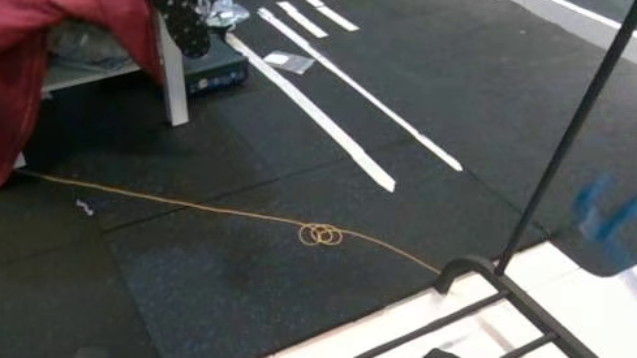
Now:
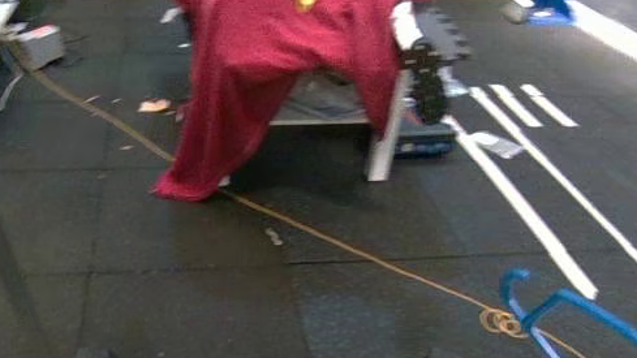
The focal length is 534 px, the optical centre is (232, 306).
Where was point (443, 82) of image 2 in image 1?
[198, 12]
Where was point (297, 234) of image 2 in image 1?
[109, 199]
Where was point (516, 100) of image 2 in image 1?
[302, 14]
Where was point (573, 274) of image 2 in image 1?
[374, 171]
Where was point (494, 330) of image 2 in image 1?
[312, 243]
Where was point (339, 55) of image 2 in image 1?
[82, 1]
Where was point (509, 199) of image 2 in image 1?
[309, 114]
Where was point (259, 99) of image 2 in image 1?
[17, 67]
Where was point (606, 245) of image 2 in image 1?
[399, 137]
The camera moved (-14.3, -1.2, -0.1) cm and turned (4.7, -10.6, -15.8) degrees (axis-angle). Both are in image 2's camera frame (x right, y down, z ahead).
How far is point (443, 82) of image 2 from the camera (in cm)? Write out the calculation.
Same point in image 1: (198, 12)
Lens distortion: small
Corrected for the turn = (198, 12) rotated by (-4.7, 10.6, 15.8) degrees = (369, 77)
Shift in x = 369 - 443 = -74 px
Pixels from centre = 369 - 232 = 137 px
Depth = (focal length * move right - pixels from centre * move ahead) / shift = (534 * (-14.3) - 137 * (-0.1)) / (-74) = (-7636.2 - (-13.7)) / (-74) = -7622.5 / (-74) = 103.0 cm
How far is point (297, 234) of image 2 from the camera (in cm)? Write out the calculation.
Same point in image 1: (109, 199)
Lens distortion: small
Corrected for the turn = (109, 199) rotated by (-4.7, 10.6, 15.8) degrees = (236, 230)
Shift in x = 236 - 297 = -61 px
Pixels from centre = 236 - 232 = 4 px
Depth = (focal length * move right - pixels from centre * move ahead) / shift = (534 * (-14.3) - 4 * (-0.1)) / (-61) = (-7636.2 - (-0.4)) / (-61) = -7635.8 / (-61) = 125.2 cm
